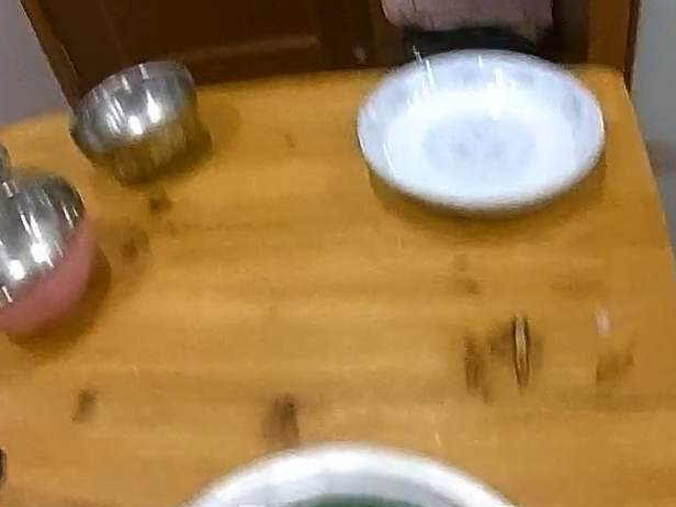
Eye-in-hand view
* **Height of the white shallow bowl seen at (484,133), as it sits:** 0.026 m
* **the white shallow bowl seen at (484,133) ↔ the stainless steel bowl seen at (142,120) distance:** 0.284 m
